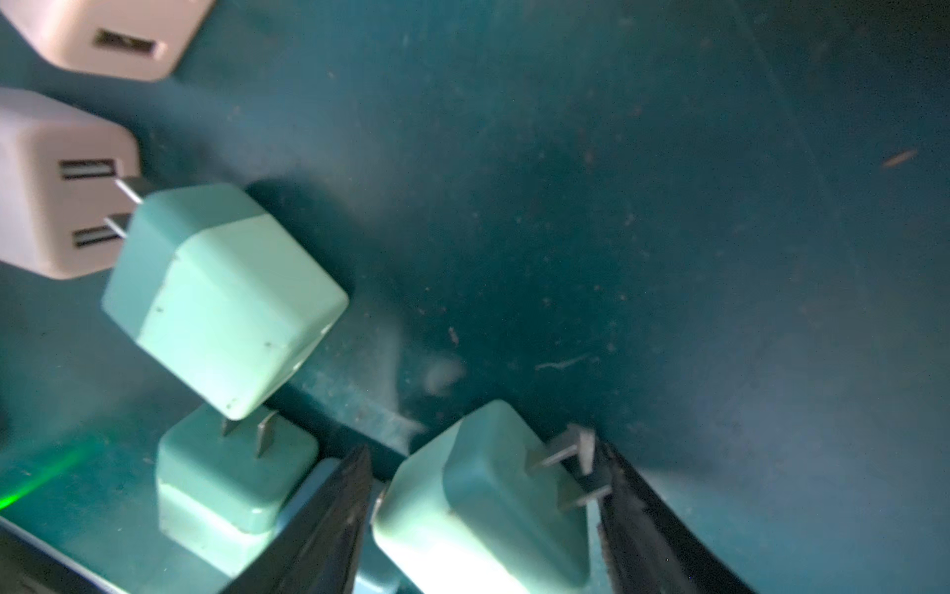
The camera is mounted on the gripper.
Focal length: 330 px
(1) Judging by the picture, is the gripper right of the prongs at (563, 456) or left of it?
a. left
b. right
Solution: a
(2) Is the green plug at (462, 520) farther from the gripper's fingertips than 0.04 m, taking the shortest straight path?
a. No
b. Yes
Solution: a
